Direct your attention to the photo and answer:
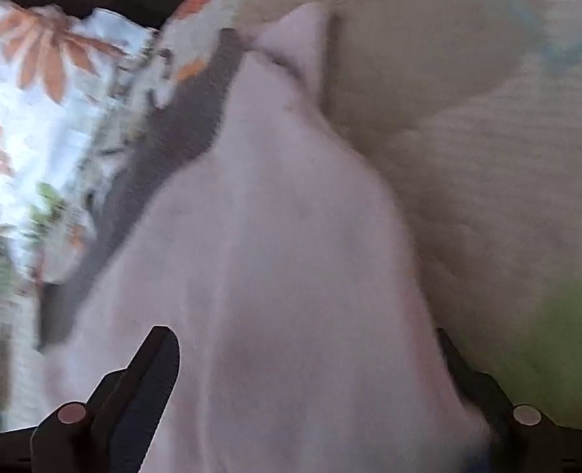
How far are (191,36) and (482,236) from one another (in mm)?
293

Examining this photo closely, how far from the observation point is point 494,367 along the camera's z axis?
9.6cm

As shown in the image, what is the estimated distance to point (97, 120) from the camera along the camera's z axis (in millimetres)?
415

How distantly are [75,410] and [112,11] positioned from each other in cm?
46.9

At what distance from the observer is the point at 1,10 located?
312mm

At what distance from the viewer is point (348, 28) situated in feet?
0.575

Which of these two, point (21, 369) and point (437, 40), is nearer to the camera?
point (437, 40)

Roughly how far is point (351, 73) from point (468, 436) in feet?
0.491

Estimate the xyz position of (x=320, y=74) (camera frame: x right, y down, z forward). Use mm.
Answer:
(13, -73, 170)

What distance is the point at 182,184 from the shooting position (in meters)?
0.204

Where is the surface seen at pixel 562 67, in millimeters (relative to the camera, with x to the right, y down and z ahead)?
(90, -55, 101)

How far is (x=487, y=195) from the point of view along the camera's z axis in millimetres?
113

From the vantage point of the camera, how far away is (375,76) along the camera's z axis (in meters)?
0.158

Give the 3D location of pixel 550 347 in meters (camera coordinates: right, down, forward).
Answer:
(0.068, 0.030, 0.087)

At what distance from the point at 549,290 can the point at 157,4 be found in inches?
19.07

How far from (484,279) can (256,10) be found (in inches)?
8.78

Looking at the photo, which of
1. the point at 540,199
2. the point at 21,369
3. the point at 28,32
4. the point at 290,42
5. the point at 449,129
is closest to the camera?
the point at 540,199

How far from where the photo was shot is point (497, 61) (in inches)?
4.72

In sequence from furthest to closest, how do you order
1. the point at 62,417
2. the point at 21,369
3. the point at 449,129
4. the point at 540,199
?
1. the point at 21,369
2. the point at 449,129
3. the point at 540,199
4. the point at 62,417

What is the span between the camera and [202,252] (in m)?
0.182

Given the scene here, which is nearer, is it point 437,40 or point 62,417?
point 62,417

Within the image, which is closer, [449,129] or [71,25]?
[449,129]

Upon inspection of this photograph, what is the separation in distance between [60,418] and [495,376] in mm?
108
